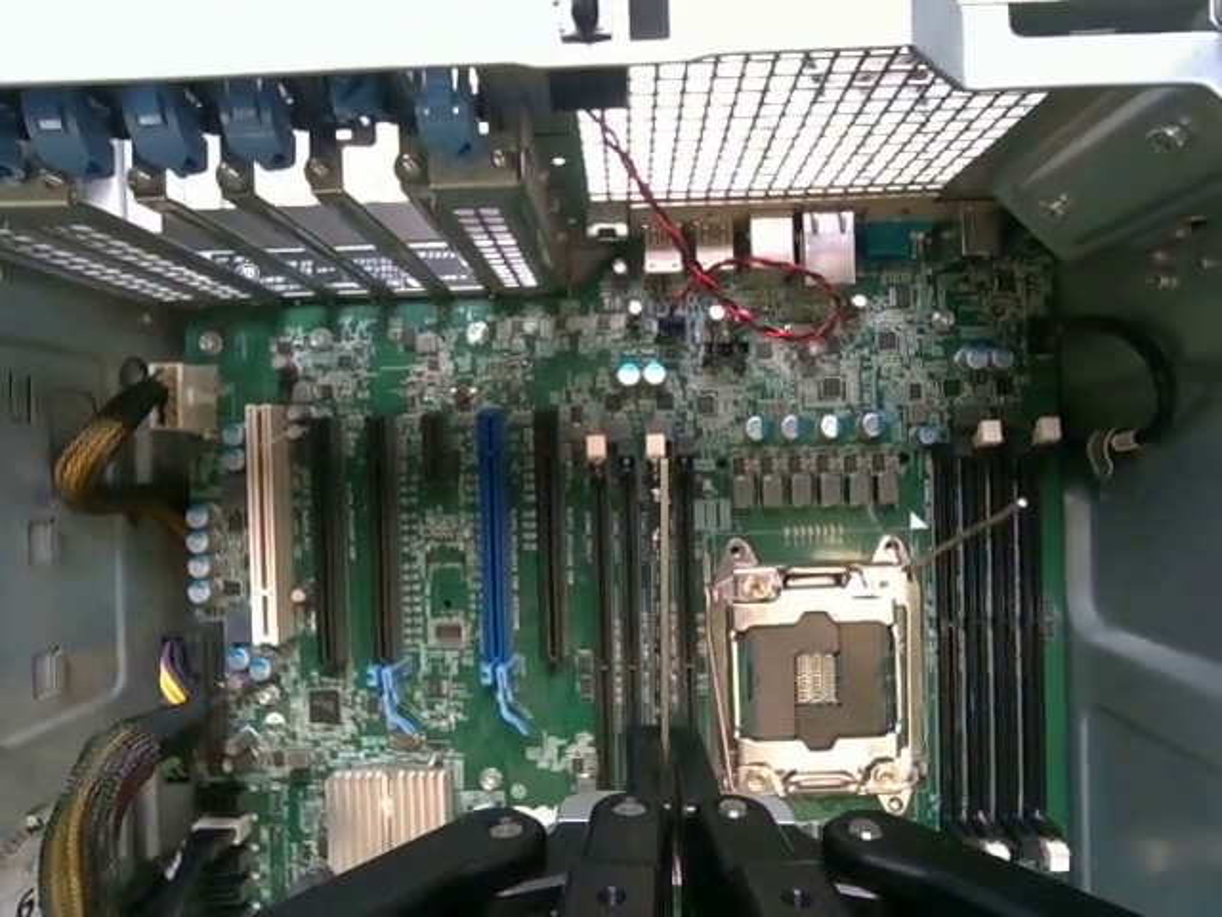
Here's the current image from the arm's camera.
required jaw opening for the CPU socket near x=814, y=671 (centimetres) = 8
